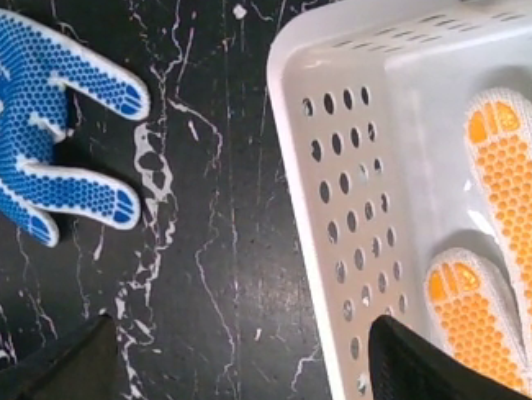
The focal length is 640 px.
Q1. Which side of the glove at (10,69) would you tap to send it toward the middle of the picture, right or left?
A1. left

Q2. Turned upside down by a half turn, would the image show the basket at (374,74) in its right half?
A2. no

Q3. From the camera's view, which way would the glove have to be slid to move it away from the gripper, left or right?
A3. left

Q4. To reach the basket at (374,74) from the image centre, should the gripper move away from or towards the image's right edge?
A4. towards

